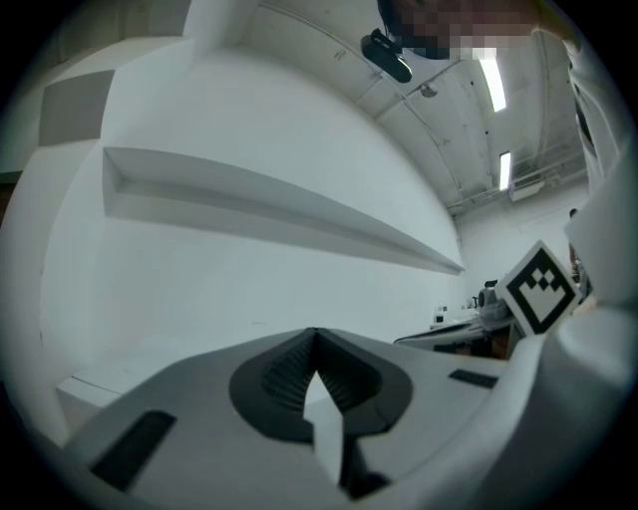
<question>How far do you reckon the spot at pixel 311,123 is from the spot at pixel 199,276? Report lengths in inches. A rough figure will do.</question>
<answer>32</answer>
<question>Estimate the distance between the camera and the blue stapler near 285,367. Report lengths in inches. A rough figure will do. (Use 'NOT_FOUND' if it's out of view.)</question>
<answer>NOT_FOUND</answer>
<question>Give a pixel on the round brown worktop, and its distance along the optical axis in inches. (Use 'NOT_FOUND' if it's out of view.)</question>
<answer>NOT_FOUND</answer>
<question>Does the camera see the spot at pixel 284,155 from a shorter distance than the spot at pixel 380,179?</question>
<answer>yes</answer>
